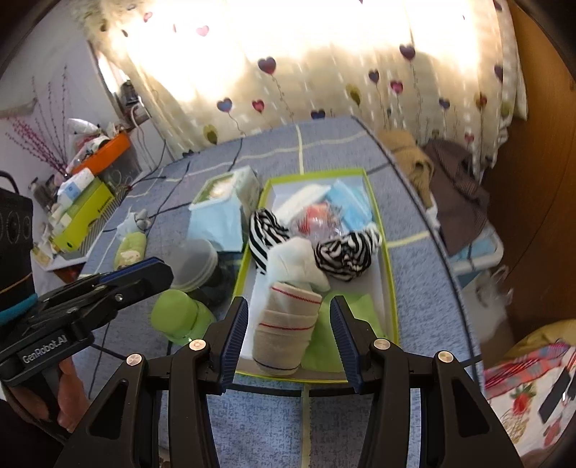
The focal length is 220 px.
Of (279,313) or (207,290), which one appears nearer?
(279,313)

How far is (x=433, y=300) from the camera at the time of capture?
186 millimetres

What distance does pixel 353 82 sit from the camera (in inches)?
20.35

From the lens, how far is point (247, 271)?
0.247 metres

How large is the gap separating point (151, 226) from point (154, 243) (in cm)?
7.2

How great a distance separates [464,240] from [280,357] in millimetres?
656

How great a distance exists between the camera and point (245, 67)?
0.512 meters

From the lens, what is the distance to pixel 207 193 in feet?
0.961

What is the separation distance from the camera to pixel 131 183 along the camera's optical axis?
0.732m

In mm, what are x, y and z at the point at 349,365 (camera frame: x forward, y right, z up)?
(75, 24, -47)

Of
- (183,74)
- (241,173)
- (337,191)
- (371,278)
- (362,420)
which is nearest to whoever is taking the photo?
(362,420)

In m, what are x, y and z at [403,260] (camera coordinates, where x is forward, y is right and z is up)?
(0.227, 0.132, -0.017)

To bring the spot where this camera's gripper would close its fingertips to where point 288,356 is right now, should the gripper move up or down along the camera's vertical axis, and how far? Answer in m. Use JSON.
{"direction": "down", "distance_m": 0.052}

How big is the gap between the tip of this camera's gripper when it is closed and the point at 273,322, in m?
0.045

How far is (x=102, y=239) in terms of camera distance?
46.8 cm

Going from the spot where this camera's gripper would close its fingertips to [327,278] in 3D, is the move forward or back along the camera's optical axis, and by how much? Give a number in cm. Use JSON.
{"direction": "forward", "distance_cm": 8.7}

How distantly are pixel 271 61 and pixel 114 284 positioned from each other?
27.56 inches

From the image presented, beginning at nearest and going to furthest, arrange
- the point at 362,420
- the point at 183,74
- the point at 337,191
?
the point at 362,420
the point at 337,191
the point at 183,74

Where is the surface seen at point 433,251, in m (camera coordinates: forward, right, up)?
(0.216, 0.169, -0.008)

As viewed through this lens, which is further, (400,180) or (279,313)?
(400,180)

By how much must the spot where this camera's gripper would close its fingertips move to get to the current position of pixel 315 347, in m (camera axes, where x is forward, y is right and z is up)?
(0.047, 0.023, -0.052)

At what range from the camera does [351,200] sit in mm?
270

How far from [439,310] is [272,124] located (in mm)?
688

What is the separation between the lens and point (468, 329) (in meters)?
0.152

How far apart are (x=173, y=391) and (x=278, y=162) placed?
1.481 feet

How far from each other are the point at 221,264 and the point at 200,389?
222mm
